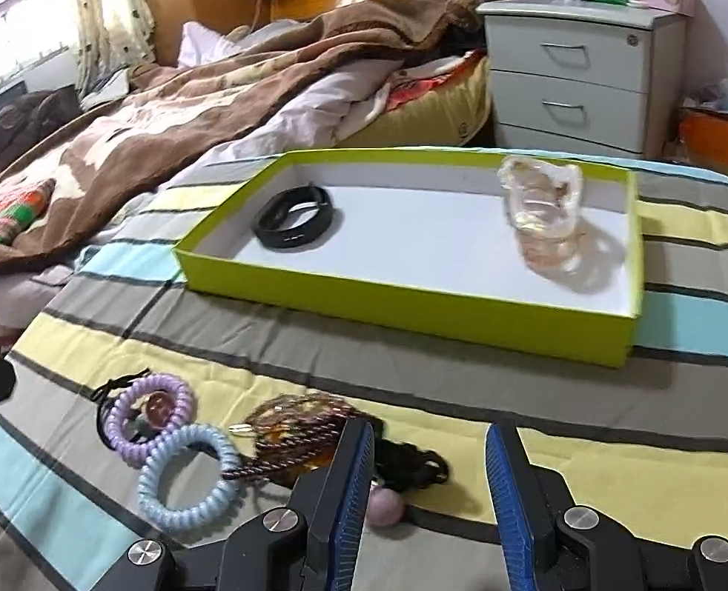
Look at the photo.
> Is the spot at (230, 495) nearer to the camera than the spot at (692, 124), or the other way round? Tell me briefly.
Closer: the spot at (230, 495)
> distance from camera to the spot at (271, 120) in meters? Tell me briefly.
Close to 0.758 meters.
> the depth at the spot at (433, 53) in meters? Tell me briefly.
Roughly 1.032 meters from the viewpoint.
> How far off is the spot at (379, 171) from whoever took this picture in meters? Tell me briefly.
Maybe 0.353 meters.
